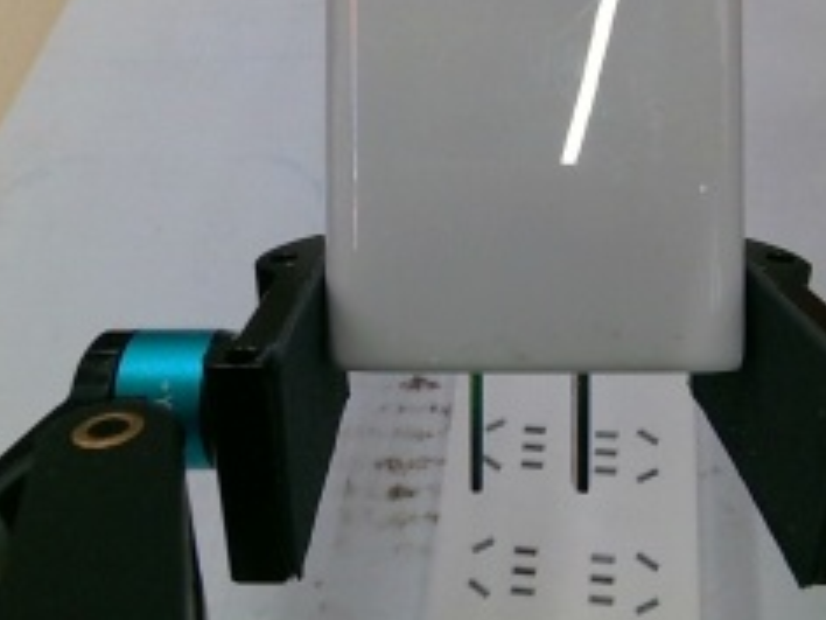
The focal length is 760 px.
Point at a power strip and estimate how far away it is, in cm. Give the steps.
Location: (565, 583)
Opposite edges: (439, 541), (698, 541)
Apparent size = 698 - 439 = 259 px
True size ≈ 8.4 cm
Distance from the camera = focal length × true size / apparent size = 760 × 8.4 / 259 = 24.6 cm
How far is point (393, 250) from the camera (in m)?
0.094
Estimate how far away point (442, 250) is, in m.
0.094
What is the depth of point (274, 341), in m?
0.080
